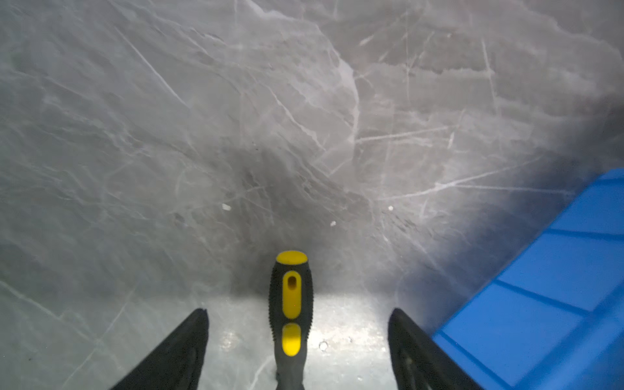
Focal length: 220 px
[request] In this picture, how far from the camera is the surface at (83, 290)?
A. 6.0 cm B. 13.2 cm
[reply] B. 13.2 cm
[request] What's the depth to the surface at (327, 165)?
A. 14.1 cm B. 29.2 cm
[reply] A. 14.1 cm
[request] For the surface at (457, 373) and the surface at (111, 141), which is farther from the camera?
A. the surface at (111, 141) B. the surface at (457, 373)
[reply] A. the surface at (111, 141)
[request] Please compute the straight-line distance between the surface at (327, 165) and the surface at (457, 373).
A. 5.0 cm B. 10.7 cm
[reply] B. 10.7 cm
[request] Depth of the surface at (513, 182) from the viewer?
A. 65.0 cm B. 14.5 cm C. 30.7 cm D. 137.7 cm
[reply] B. 14.5 cm
